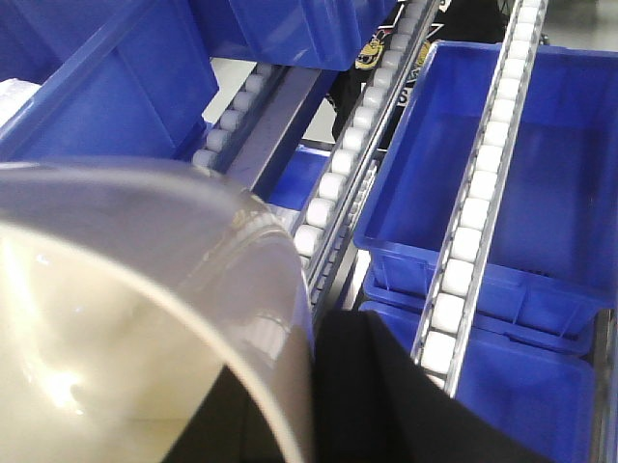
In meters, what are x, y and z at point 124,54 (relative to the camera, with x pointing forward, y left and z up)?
(0.470, 0.180, 0.158)

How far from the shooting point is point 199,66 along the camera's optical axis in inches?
22.81

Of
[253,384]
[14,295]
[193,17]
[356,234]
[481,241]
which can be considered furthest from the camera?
[356,234]

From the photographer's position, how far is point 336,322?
10.6cm

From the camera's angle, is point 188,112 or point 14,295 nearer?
point 14,295

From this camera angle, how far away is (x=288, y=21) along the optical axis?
53.2 centimetres

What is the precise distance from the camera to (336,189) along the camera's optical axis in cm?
51.0

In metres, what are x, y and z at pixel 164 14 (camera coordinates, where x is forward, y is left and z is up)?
(0.513, 0.154, 0.214)

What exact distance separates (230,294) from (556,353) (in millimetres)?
738

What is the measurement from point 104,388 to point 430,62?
0.877 m

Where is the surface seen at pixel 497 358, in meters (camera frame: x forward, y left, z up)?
(0.727, -0.284, -0.215)

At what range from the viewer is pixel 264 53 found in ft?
1.894

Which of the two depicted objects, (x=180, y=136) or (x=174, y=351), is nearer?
(x=174, y=351)

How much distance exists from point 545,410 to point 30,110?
2.609ft

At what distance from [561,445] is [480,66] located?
640mm

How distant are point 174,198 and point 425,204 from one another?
79.2 cm

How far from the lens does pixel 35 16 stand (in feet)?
2.064

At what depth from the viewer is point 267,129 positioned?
1.845ft

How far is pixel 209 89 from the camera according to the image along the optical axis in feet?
1.990

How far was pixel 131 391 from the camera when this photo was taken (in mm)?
150

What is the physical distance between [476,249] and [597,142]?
58.3cm

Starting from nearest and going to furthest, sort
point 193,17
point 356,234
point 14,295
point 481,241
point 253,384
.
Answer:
point 253,384
point 14,295
point 481,241
point 193,17
point 356,234
